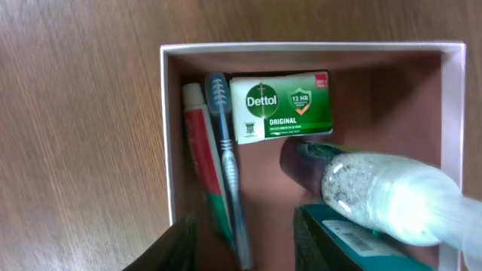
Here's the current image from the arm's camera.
If the camera swivels sideways, in which direction, right or left, is the container @ <397, 83> lost before it is ever centred?

left

Suppose I mirror this picture across its vertical axis. Would the container @ <397, 83> then appear on the left or right?

left

